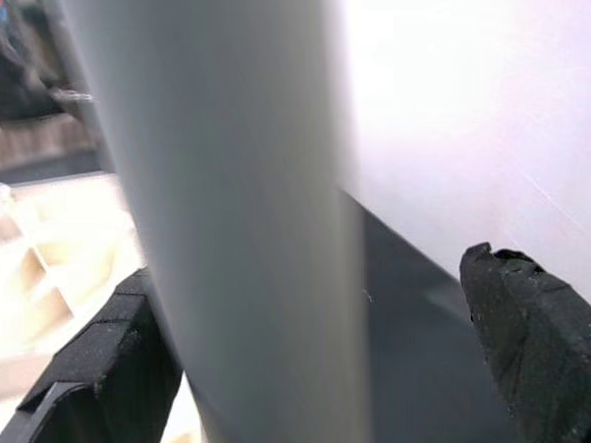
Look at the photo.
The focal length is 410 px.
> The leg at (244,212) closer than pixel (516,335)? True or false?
true
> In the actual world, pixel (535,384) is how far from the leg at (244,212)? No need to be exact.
0.06 m
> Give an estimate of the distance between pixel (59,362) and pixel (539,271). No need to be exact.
0.09 m
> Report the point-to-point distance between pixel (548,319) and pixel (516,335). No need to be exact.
0.01 m
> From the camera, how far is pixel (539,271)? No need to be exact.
0.08 m
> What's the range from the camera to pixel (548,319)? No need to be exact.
0.07 m
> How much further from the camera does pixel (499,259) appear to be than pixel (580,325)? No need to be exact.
0.02 m
